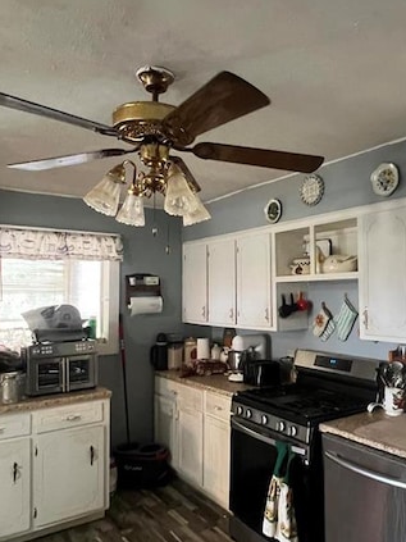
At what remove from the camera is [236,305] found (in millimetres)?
3495

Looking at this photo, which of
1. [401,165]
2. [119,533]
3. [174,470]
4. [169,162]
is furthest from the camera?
[174,470]

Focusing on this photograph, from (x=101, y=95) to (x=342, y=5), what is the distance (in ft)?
3.54

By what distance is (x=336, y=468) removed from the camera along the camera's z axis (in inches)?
83.4

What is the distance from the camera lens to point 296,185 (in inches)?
122

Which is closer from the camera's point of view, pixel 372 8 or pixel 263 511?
pixel 372 8

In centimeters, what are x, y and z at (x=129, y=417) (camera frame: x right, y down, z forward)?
(-61, 131, 407)

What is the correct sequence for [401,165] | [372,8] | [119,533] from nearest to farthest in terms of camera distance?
[372,8], [401,165], [119,533]

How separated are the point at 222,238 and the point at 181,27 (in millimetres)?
2312

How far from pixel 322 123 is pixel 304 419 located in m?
1.55

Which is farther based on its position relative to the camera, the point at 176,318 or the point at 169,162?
the point at 176,318

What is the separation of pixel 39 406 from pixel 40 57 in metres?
2.24

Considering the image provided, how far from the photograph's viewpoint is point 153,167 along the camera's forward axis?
1686mm

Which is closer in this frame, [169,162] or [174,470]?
[169,162]

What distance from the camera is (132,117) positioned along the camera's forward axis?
5.18 ft

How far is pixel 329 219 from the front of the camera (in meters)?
2.71

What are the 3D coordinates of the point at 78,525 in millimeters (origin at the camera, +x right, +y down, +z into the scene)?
(-818, 1763, 3174)

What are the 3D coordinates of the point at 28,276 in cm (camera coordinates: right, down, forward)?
(-136, 5, 383)

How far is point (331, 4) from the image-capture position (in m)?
1.30

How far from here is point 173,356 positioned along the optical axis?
4095 millimetres

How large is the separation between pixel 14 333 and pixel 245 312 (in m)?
1.83

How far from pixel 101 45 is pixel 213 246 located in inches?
92.4

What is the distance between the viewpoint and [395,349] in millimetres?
2495
